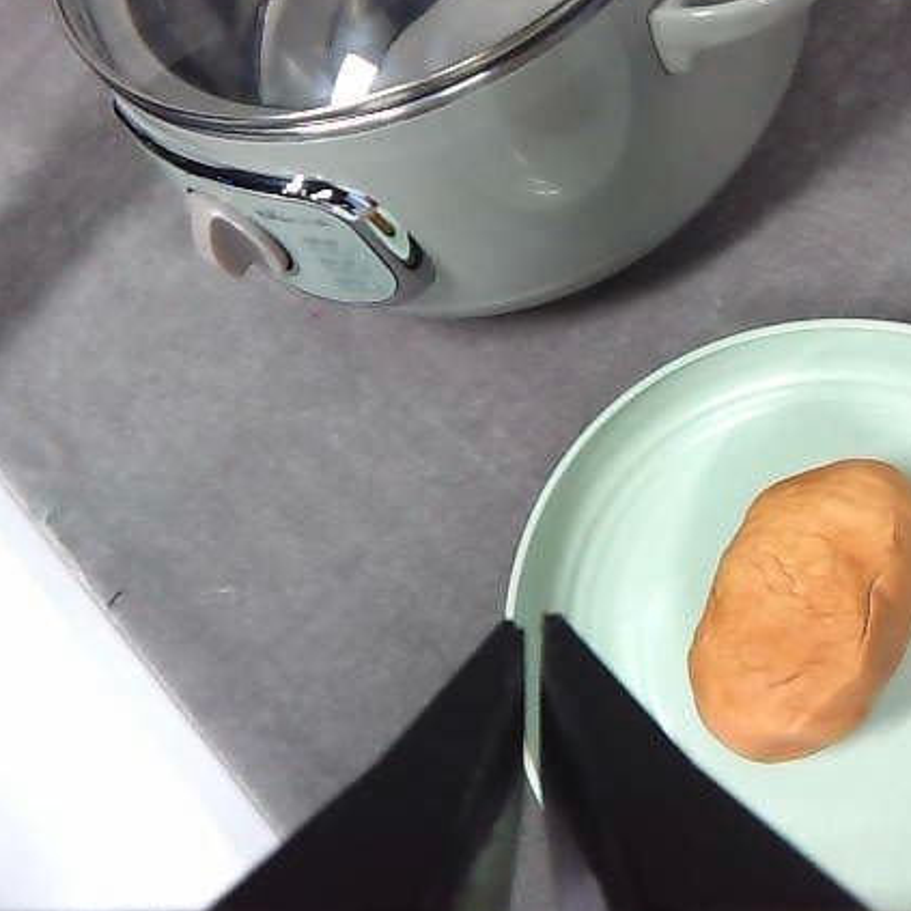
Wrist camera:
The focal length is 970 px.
Tell me the actual length of the potato. Answer in centimeters. Leave out the unit.
Answer:
9.2
depth from camera for the steamer
Answer in centimeters. Leave out the unit.
Answer:
27.7
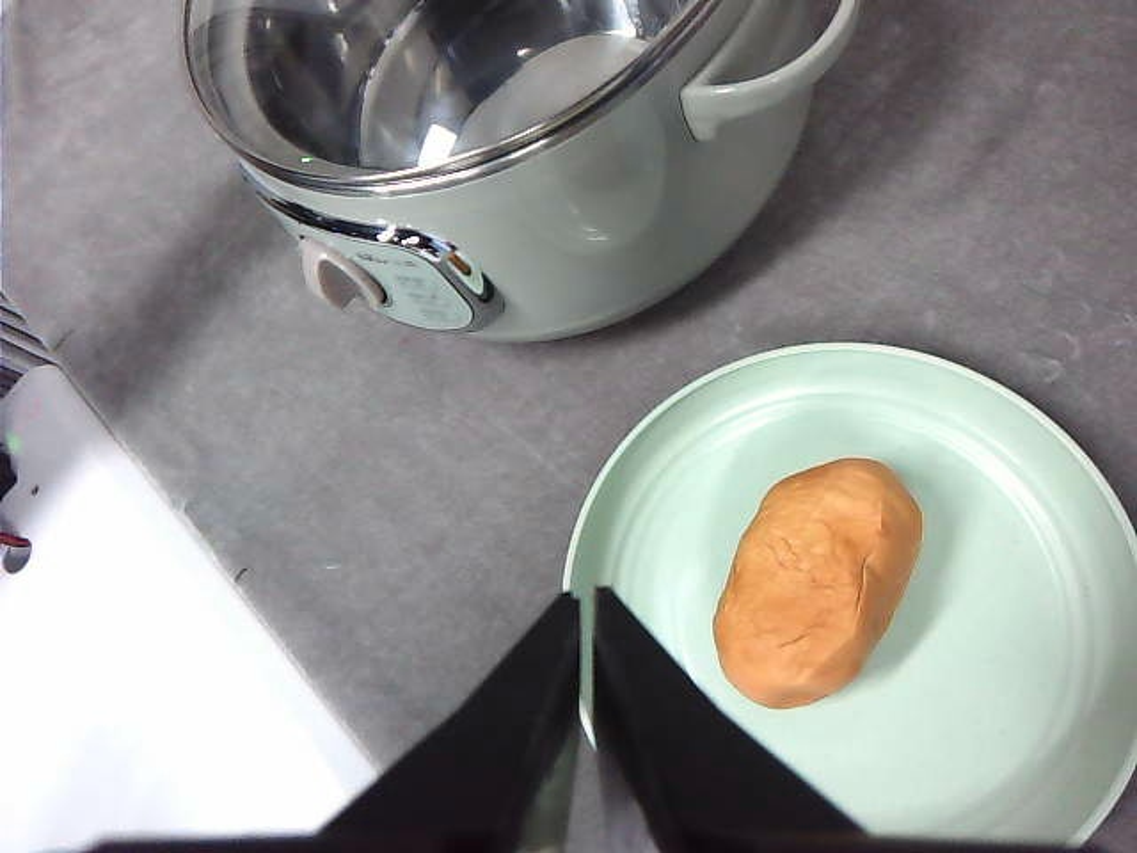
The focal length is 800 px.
depth from camera for the potato
Answer in centimeters. Leave out the unit.
Answer:
26.1
